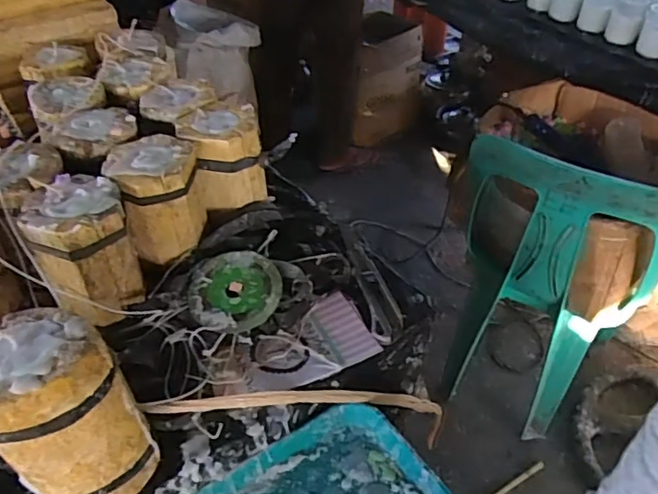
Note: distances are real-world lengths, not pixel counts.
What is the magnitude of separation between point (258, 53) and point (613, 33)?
3.234 feet

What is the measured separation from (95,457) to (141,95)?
16.86 inches

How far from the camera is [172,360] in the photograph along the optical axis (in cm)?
55.6

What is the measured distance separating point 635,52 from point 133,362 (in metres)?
1.16

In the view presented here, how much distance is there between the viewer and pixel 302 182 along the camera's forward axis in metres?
1.88

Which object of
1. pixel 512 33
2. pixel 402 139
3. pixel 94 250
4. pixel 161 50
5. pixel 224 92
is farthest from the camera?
pixel 402 139

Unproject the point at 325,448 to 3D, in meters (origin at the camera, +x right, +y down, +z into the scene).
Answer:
(-0.003, 0.193, 0.549)

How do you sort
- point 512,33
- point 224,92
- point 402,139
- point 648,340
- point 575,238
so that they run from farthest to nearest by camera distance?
1. point 402,139
2. point 224,92
3. point 648,340
4. point 512,33
5. point 575,238

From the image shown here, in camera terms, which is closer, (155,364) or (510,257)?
(155,364)

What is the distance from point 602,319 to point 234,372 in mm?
792

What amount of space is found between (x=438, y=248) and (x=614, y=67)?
2.160 feet

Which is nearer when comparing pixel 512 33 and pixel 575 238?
pixel 575 238

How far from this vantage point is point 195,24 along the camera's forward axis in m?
1.63

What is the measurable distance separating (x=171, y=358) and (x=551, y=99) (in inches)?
40.57

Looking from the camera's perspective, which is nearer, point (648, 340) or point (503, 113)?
point (503, 113)

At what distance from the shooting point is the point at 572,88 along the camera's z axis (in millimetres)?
1224

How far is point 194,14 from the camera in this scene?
5.346 feet

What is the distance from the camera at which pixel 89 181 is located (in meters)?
0.55

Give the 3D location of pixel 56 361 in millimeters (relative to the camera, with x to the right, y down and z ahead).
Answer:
(-178, 75, 374)

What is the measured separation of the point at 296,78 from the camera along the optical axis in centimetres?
187.5

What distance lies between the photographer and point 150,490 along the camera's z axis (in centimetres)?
46.8

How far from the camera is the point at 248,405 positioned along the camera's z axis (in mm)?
515

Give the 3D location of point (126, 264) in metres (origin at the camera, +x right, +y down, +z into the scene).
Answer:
(-0.193, 0.016, 0.546)
